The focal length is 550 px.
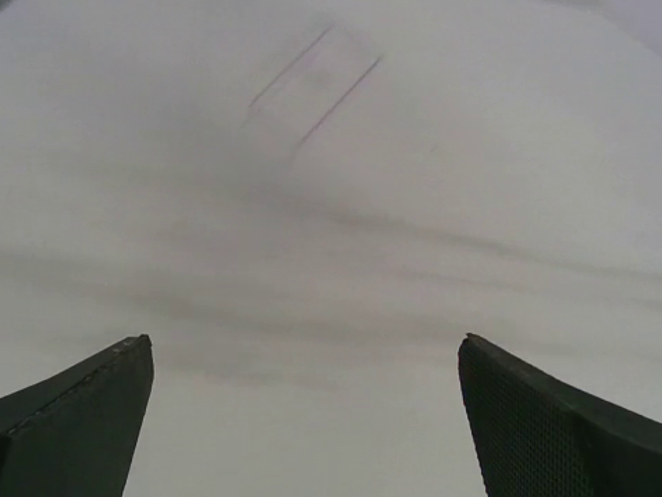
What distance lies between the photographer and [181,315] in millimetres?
280

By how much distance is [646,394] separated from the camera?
34.7cm

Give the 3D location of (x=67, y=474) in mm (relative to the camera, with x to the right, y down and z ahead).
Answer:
(-47, 40, 92)

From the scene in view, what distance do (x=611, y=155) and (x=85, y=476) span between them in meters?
0.414

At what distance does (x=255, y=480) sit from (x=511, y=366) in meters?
0.186

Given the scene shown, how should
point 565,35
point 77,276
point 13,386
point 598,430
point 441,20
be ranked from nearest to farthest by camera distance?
1. point 598,430
2. point 13,386
3. point 77,276
4. point 441,20
5. point 565,35

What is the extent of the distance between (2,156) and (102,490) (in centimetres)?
23.7

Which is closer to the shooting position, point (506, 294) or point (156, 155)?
point (156, 155)

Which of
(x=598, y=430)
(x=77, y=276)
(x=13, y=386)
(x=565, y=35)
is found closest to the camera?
(x=598, y=430)

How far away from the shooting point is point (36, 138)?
11.43 inches

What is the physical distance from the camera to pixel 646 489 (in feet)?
0.233

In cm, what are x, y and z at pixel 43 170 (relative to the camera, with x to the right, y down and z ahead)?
(-15.4, -4.2, 28.5)

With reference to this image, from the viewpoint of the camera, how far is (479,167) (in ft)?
1.214

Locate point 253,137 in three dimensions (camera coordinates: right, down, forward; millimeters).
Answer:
(-47, -67, 329)

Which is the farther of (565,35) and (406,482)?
(565,35)

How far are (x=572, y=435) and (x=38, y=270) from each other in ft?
0.851

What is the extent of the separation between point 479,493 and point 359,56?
28.1 cm

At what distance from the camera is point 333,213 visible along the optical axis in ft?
1.072

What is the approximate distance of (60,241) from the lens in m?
0.275

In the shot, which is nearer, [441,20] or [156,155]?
[156,155]

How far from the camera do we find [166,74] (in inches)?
12.87

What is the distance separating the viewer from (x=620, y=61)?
445 millimetres

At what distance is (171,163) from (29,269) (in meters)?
0.095
